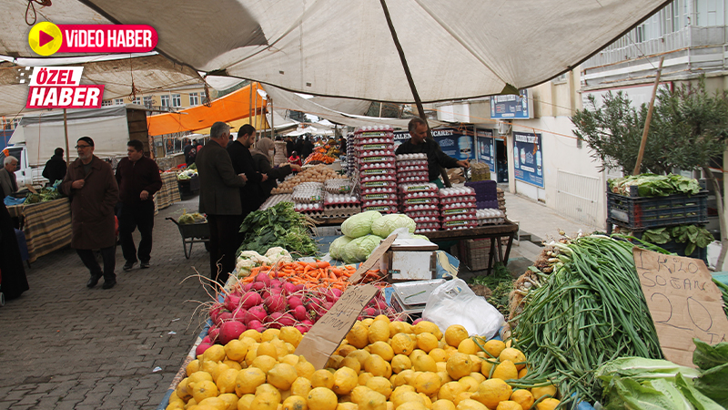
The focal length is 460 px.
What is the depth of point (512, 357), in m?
2.314
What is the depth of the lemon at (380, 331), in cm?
255.3
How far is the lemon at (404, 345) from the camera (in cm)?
249.6
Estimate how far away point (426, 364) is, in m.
2.375
